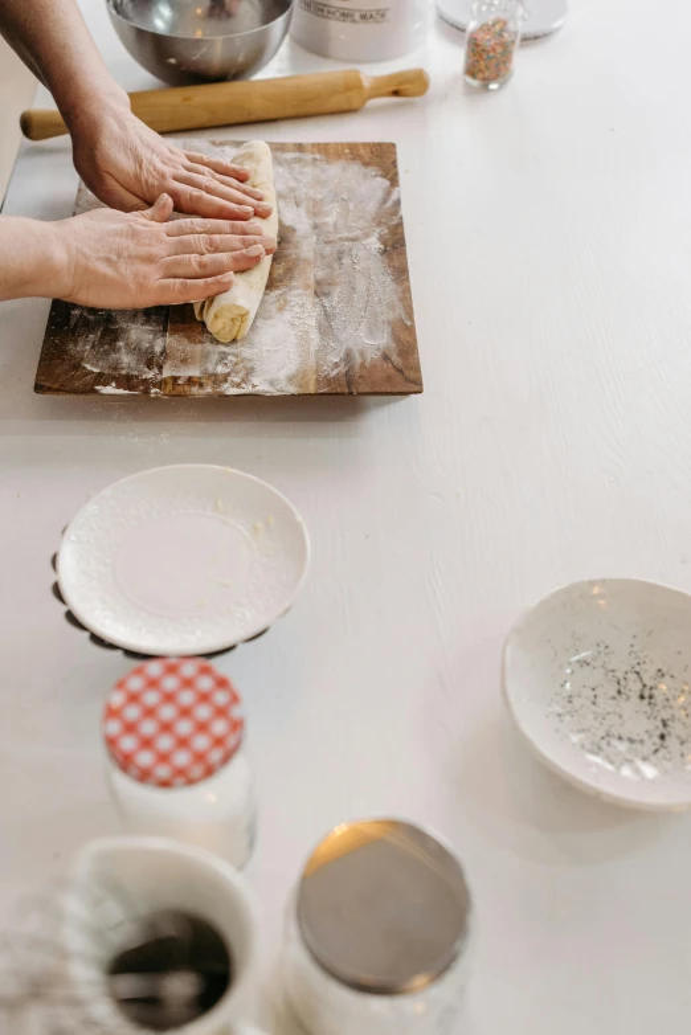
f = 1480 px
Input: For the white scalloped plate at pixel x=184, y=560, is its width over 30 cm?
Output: no
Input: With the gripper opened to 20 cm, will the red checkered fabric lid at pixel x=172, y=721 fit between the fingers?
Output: yes
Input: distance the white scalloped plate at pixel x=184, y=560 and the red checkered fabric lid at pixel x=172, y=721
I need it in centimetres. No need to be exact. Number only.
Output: 22
